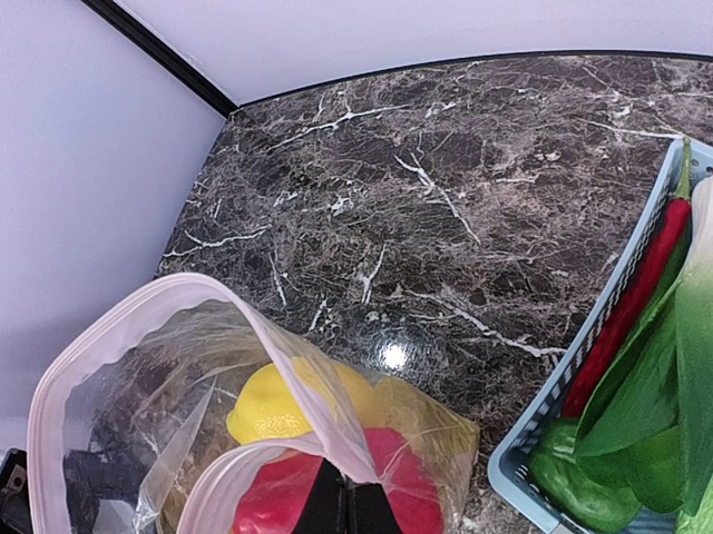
**Question:** Let me know the depth of the long red chili located at column 635, row 300. Use cm. Format: JSON
**Answer:** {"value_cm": 22.6}

**Question:** Could you figure out which of the spot at pixel column 108, row 42 and the spot at pixel column 410, row 299 is farther away? Format: JSON
**Answer:** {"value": "spot at pixel column 108, row 42"}

**Question:** Camera distance of the spot at pixel column 596, row 176 (cm)? Format: JSON
**Answer:** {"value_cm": 31.5}

